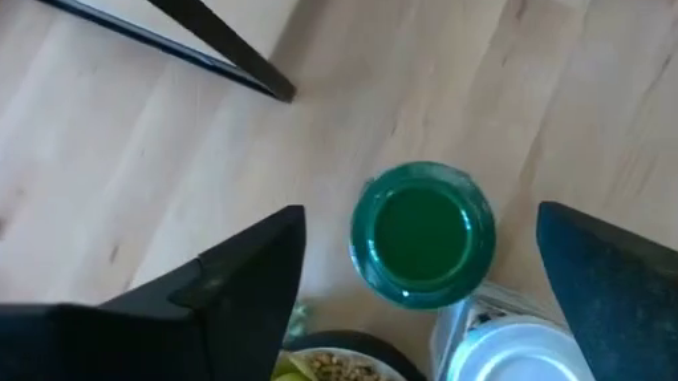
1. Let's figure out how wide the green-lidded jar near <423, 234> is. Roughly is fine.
4 centimetres.
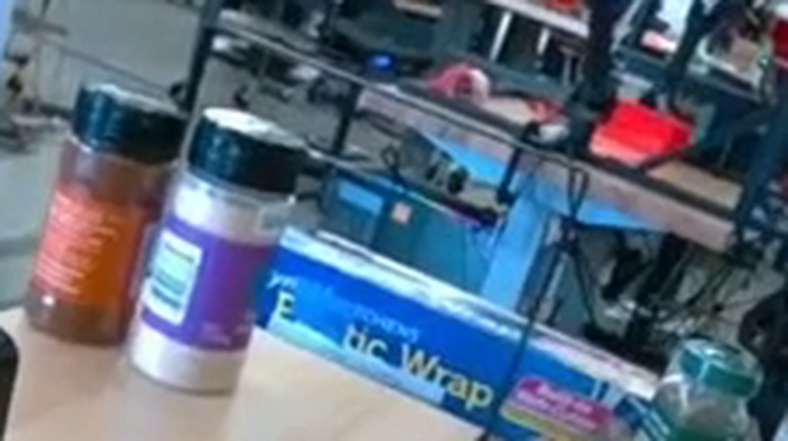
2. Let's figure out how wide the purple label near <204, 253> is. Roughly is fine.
4 centimetres.
